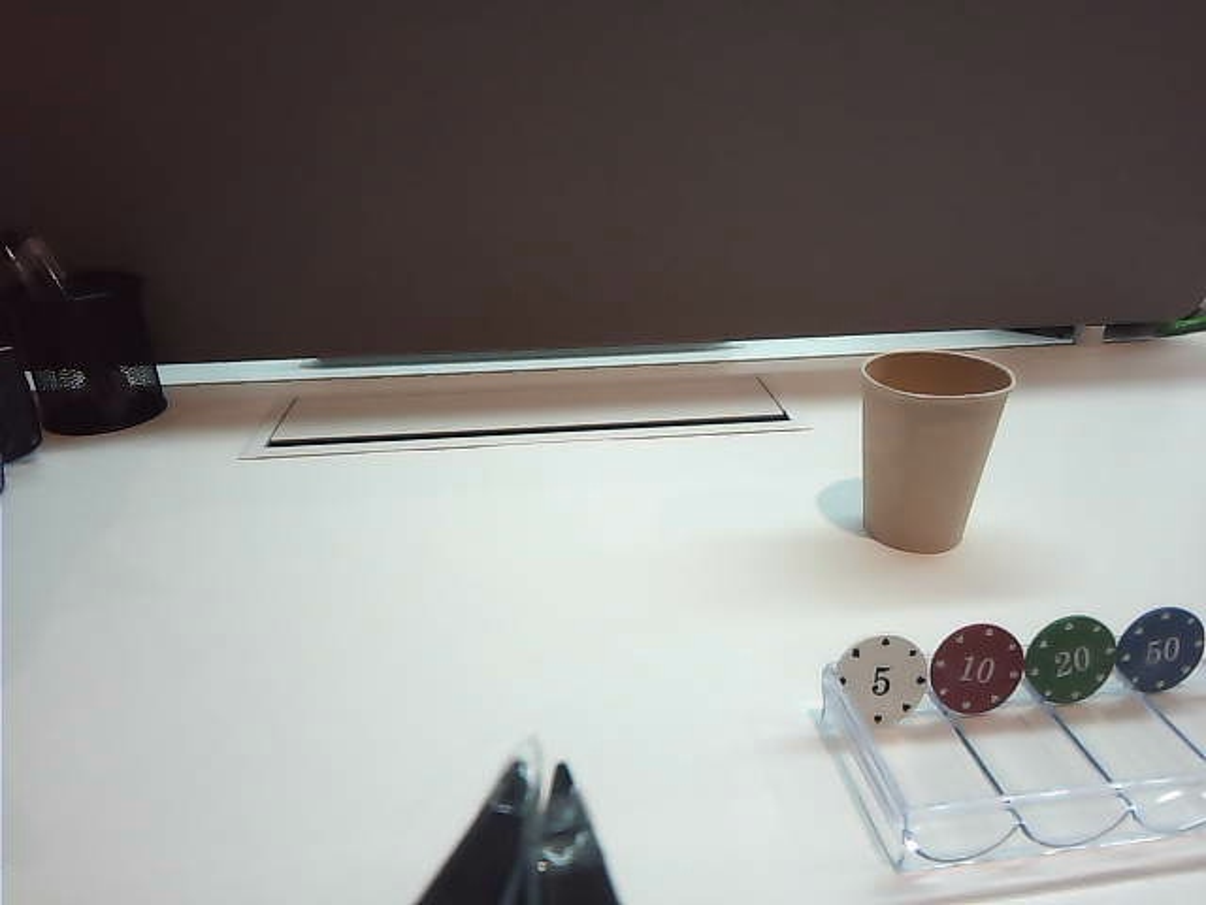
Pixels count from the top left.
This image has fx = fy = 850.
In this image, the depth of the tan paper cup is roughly 41.4 cm.
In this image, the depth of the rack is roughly 31.5 cm.
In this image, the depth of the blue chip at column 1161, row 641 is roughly 34.7 cm.
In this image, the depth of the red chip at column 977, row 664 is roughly 33.8 cm.
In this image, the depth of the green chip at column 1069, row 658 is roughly 34.3 cm.
